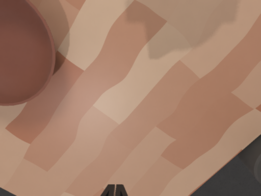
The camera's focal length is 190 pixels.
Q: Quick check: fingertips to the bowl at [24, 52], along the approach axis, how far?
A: 14.5 centimeters
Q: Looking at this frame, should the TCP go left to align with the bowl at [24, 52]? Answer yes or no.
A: yes
